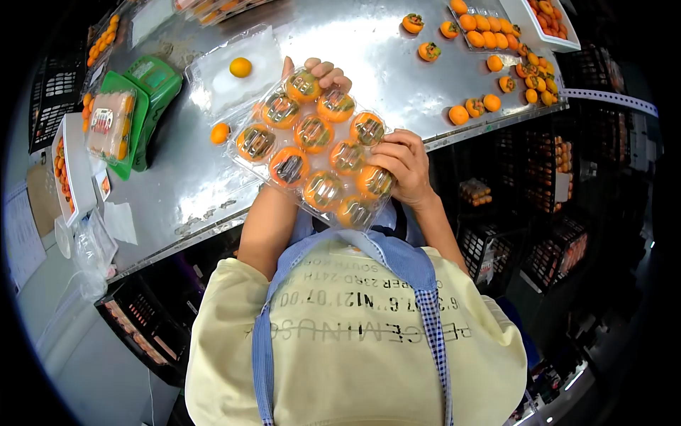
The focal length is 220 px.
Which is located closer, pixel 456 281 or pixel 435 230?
pixel 456 281

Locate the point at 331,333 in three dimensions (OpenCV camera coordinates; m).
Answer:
(-0.005, 0.103, 0.164)

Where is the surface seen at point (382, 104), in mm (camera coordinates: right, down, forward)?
(99, -231, 429)

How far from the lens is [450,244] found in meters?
0.34

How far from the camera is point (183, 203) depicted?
475mm

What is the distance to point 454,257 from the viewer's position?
1.134ft

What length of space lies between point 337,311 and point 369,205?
0.16m

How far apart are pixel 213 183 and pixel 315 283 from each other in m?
0.41

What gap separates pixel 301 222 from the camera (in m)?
0.39

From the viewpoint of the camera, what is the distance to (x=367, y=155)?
11.43 inches

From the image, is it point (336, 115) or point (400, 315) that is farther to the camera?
point (336, 115)

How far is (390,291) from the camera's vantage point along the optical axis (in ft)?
0.66

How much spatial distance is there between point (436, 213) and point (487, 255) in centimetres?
112.7

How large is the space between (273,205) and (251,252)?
0.08 meters

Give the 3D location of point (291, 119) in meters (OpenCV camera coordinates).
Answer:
(-0.057, -0.113, 0.250)

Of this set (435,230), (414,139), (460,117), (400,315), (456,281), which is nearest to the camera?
(400,315)

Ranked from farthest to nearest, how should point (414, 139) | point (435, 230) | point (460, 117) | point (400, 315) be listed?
point (460, 117) > point (435, 230) > point (414, 139) > point (400, 315)

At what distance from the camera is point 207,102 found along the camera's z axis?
1.335 ft

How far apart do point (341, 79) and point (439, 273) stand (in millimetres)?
276

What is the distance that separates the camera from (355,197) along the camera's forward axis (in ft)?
0.94

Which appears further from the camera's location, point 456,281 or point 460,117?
point 460,117

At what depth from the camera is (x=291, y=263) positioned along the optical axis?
218 mm

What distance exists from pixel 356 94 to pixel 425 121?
0.17 meters
